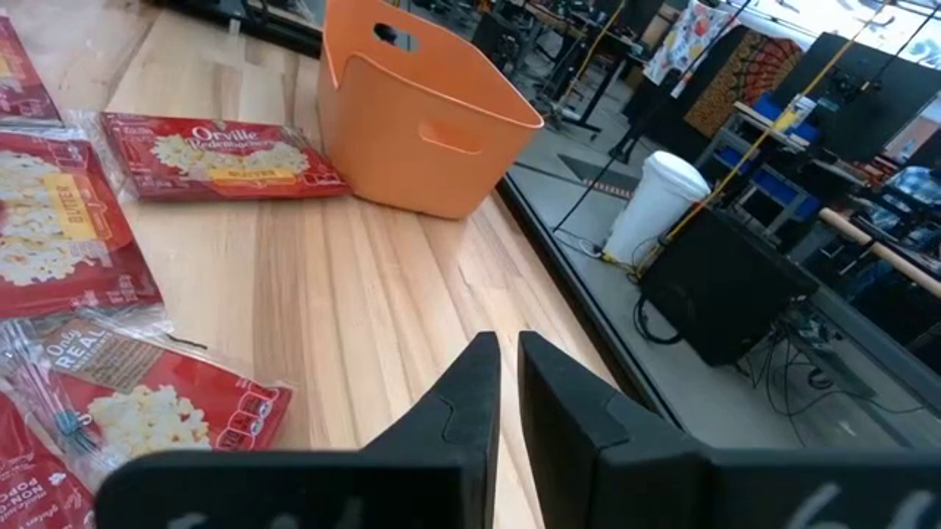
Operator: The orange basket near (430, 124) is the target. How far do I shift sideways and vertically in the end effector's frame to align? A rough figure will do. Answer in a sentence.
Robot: In the gripper frame, pointing the fingers straight at the orange basket near (430, 124) calls for a shift of 4 cm left and 3 cm up.
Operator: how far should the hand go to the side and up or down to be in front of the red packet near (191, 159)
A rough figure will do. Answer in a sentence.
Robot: 21 cm left and 1 cm up should do it.
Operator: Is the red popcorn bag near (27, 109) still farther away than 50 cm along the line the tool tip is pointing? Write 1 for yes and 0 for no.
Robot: 0
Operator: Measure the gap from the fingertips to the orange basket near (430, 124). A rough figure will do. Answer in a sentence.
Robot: The orange basket is 30 cm away.
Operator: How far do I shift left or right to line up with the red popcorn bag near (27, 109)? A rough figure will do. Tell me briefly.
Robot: Maybe 30 cm left.
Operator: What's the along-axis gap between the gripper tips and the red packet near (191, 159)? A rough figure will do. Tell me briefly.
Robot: 25 cm more.
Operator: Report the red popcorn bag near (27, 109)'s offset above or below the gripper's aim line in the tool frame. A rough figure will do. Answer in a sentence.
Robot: The up/down offset of the red popcorn bag near (27, 109) from the tool axis, in the gripper's own frame, is 4 cm up.
